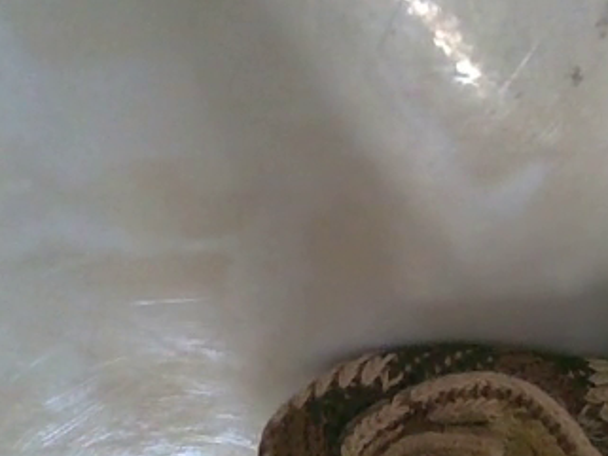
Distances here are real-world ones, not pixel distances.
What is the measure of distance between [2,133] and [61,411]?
0.035 metres

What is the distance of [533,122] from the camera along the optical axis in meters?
0.067

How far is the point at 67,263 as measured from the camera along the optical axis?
0.066m

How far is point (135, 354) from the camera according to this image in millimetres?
76

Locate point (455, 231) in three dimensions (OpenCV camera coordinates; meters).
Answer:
(0.015, 0.000, 0.074)

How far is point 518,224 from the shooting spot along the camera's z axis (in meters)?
0.075

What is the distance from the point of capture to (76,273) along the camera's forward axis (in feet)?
0.221

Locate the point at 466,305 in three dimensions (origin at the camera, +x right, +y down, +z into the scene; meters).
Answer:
(0.018, 0.009, 0.082)

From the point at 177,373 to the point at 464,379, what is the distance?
0.104ft

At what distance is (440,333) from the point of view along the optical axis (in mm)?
85

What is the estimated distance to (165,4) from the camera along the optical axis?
53 mm

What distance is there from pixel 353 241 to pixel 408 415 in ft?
0.074

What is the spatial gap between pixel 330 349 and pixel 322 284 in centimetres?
1.1

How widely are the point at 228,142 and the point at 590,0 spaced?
3.2cm

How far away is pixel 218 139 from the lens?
0.061 m

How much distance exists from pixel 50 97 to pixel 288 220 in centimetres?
2.3

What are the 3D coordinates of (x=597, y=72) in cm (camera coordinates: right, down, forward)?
(2.6, -1.4, 6.4)

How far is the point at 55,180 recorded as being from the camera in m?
0.061
